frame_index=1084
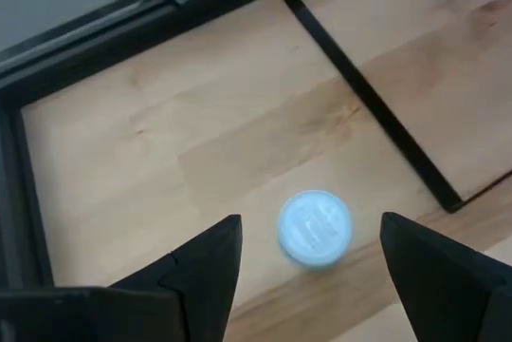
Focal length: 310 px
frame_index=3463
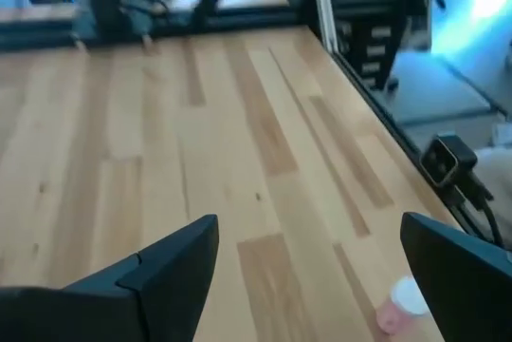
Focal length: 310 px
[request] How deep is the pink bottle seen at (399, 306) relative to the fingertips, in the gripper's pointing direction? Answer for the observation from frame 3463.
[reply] Around 7.1 cm
